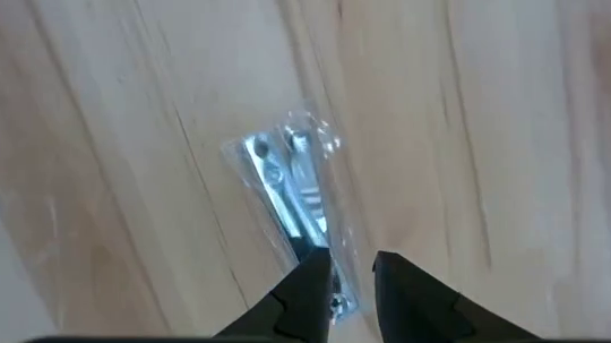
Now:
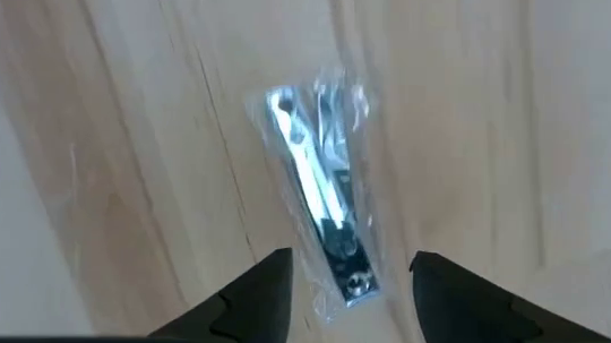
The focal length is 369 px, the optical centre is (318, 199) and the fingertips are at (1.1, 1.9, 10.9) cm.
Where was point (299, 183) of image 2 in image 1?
[278, 218]
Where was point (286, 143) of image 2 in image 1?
[264, 183]
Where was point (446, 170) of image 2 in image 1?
[404, 189]
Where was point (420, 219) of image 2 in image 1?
[386, 233]
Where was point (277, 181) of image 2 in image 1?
[259, 219]
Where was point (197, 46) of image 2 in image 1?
[173, 100]
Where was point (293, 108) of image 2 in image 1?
[268, 150]
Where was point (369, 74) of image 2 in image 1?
[332, 114]
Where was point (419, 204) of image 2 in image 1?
[384, 222]
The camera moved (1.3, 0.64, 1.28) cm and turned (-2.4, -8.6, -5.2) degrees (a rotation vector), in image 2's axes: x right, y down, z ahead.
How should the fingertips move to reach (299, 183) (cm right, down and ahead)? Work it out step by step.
Match in image 1: (278, 218)
Lens distortion: small
Corrected for the turn = (278, 218) rotated by (2.4, 8.6, 5.2) degrees = (333, 201)
Disparity in x = 333 − 299 = 34 px
Pixels from centre = 333 − 318 = 15 px
Depth = (focal length × move right − pixels from centre × move ahead) / disparity = (369 × 1.3 − 15 × 1.28) / 34 = (479.7 − 19.2) / 34 = 460.5 / 34 = 13.5 cm
Right of the camera = (x − centre x) × depth / focal length = (299 − 318) × 13.5 / 369 = -0.7 cm
Down from the camera = (y − centre y) × depth / focal length = (183 − 199) × 13.5 / 369 = -0.6 cm
Offset = (right, down, depth) − fingertips = (-0.7, -0.6, 13.5) − (1.1, 1.9, 10.9) = (-1.8, -2.5, 2.6) cm
Between the fingers? no
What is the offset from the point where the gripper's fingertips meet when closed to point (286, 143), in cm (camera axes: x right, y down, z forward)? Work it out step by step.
Match in image 1: (264, 183)
Lens distortion: small
Corrected for the turn = (264, 183) rotated by (2.4, 8.6, 5.2) degrees = (322, 165)
Disparity in x = 322 − 286 = 36 px
Pixels from centre = 322 − 318 = 4 px
Depth = (focal length × move right − pixels from centre × move ahead) / disparity = (369 × 1.3 − 4 × 1.28) / 36 = (479.7 − 5.12) / 36 = 474.58 / 36 = 13.2 cm
Right of the camera = (x − centre x) × depth / focal length = (286 − 318) × 13.2 / 369 = -1.1 cm
Down from the camera = (y − centre y) × depth / focal length = (143 − 199) × 13.2 / 369 = -2.0 cm
Offset = (right, down, depth) − fingertips = (-1.1, -2.0, 13.2) − (1.1, 1.9, 10.9) = (-2.2, -3.9, 2.3) cm
Between the fingers? no
